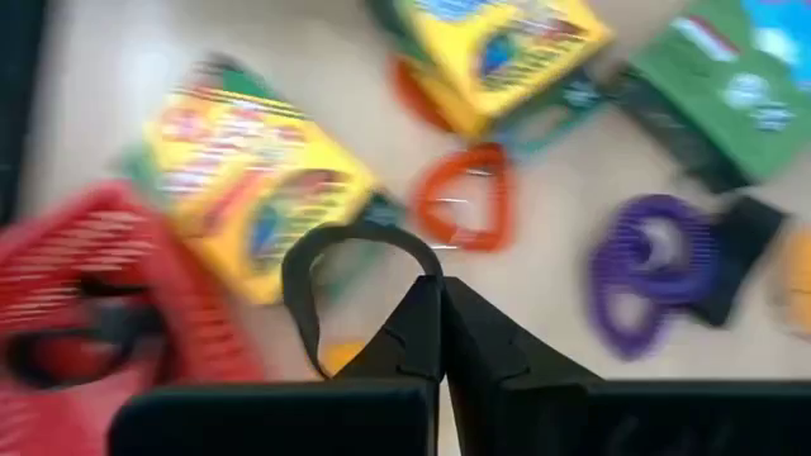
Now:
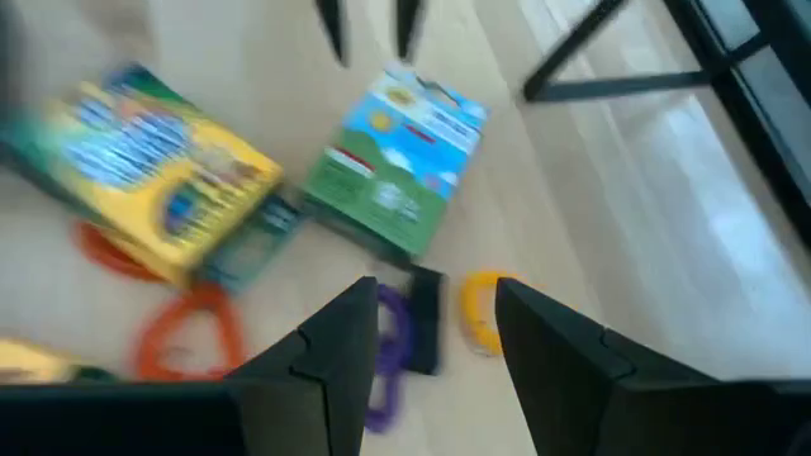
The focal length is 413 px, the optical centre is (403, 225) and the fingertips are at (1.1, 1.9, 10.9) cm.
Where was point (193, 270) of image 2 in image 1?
[493, 123]
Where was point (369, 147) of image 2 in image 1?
[737, 22]
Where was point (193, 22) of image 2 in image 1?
out of view
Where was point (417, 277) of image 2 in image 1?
[736, 212]
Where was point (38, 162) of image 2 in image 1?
out of view
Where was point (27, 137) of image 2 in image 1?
out of view
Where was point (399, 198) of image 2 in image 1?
[757, 96]
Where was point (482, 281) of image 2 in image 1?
out of view
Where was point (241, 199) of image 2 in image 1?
[556, 58]
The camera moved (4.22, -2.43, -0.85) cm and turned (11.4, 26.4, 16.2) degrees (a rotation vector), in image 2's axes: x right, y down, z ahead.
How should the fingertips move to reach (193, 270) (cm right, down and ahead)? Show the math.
Match in image 1: (493, 123)
Lens distortion: small
Without the rotation = (493, 123) rotated by (-11.4, -26.4, -16.2) degrees = (281, 213)
Disparity in x = 281 - 193 = 88 px
Pixels from centre = 281 - 403 = -122 px
Depth = (focal length * move right - pixels from centre * move ahead) / disparity = (413 * 4.22 - (-122) * (-0.85)) / 88 = (1742.86 - 103.7) / 88 = 1639.16 / 88 = 18.6 cm
Right of the camera = (x - centre x) * depth / focal length = (193 - 403) * 18.6 / 413 = -9.5 cm
Down from the camera = (y - centre y) * depth / focal length = (270 - 225) * 18.6 / 413 = 2.0 cm
Offset = (right, down, depth) - fingertips = (-9.5, 2.0, 18.6) - (1.1, 1.9, 10.9) = (-10.6, 0.1, 7.7) cm
Between the fingers? no
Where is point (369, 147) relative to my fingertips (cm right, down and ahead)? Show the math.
Match in image 1: (737, 22)
Lens distortion: small
Without the rotation = (737, 22) rotated by (-11.4, -26.4, -16.2) degrees = (445, 102)
Disparity in x = 445 - 369 = 76 px
Pixels from centre = 445 - 403 = 42 px
Depth = (focal length * move right - pixels from centre * move ahead) / disparity = (413 * 4.22 - 42 * (-0.85)) / 76 = (1742.86 - (-35.7)) / 76 = 1778.56 / 76 = 23.4 cm
Right of the camera = (x - centre x) * depth / focal length = (369 - 403) * 23.4 / 413 = -1.9 cm
Down from the camera = (y - centre y) * depth / focal length = (147 - 225) * 23.4 / 413 = -4.4 cm
Offset = (right, down, depth) - fingertips = (-1.9, -4.4, 23.4) - (1.1, 1.9, 10.9) = (-3.0, -6.3, 12.5) cm
Between the fingers? no
